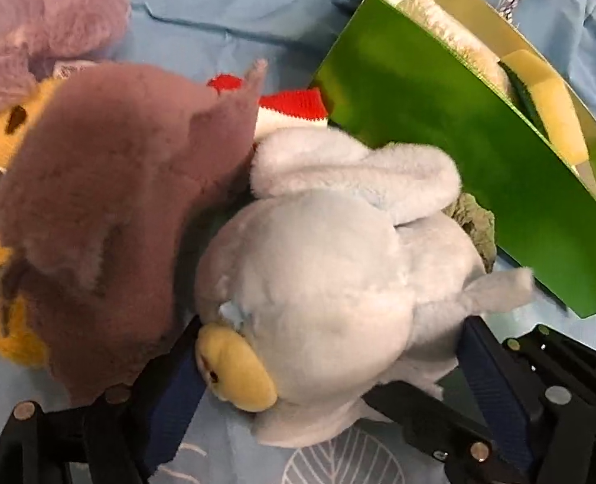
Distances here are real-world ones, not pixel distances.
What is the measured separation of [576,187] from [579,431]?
0.142 metres

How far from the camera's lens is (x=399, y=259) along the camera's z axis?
0.336 ft

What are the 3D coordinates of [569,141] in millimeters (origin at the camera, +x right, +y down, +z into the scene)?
(166, -61, 171)

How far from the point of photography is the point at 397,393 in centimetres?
11.3

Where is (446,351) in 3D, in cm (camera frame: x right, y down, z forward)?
(4.8, 3.7, 10.9)

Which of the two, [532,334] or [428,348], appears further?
[532,334]

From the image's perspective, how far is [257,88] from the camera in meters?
0.110

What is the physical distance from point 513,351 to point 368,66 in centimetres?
14.6

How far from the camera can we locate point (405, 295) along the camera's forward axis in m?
0.099

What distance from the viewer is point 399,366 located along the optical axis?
113 mm

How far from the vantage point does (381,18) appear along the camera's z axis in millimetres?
129

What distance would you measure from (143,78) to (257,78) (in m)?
0.048

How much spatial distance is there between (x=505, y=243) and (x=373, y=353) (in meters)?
0.153

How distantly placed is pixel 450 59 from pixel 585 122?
0.272m

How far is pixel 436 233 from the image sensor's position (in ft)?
0.375

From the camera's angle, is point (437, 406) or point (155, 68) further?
point (437, 406)

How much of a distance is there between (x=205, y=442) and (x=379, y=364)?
8.7cm

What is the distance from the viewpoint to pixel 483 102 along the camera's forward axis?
0.138 m

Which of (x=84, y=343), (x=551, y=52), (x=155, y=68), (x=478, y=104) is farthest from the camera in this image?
(x=551, y=52)

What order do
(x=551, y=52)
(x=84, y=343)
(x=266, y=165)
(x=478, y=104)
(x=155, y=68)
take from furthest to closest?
(x=551, y=52)
(x=478, y=104)
(x=266, y=165)
(x=84, y=343)
(x=155, y=68)

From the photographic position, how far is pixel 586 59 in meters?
0.349

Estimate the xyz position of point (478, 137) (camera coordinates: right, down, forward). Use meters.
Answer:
(0.086, -0.050, 0.153)
